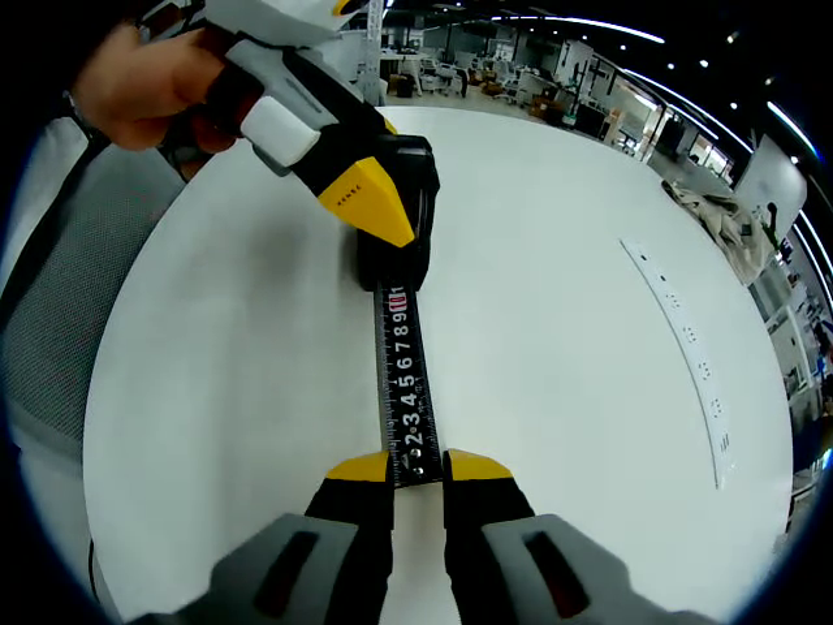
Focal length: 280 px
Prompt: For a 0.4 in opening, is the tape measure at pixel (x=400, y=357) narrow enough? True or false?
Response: False.

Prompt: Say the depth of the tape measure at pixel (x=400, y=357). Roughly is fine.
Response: About 14 cm.

